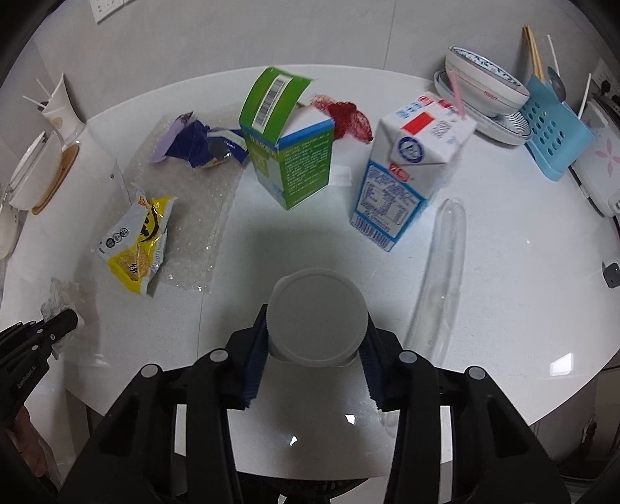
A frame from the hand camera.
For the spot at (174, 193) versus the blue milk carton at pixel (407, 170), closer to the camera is the blue milk carton at pixel (407, 170).
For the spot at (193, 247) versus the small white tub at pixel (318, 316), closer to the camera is the small white tub at pixel (318, 316).
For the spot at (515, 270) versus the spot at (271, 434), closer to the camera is the spot at (271, 434).
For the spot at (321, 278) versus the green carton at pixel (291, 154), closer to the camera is the spot at (321, 278).
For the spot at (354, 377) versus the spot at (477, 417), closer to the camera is the spot at (477, 417).
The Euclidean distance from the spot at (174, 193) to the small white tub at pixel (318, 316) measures 8.3 inches.
